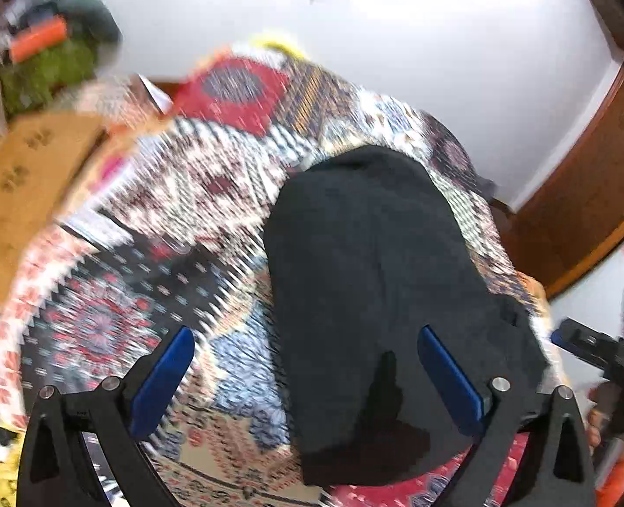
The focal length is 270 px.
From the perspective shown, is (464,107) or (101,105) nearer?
(101,105)

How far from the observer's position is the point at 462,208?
532mm

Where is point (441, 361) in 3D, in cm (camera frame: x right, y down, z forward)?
(4.8, 4.0, 8.5)

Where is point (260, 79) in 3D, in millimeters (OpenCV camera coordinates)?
(-94, -319, 412)

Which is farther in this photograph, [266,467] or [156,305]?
[156,305]

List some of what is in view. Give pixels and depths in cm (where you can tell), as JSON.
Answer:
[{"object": "cardboard box", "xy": [21, 179]}, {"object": "patterned bedspread", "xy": [200, 214], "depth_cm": 29.9}, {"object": "black garment", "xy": [374, 284]}]

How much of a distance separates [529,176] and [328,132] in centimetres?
207.1

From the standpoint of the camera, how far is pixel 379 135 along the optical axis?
0.499 meters

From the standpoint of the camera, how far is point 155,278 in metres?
0.205

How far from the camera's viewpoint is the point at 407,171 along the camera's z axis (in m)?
0.197

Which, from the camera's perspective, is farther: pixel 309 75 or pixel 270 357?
pixel 309 75

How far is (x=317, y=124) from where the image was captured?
17.76 inches

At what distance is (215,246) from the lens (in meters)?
0.264

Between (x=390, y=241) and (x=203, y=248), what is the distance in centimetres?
17.9

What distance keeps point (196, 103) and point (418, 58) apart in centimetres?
120.9

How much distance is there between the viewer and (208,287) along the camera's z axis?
23.0cm

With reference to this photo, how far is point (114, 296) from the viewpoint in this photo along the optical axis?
6.89 inches

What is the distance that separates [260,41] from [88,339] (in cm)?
131.8
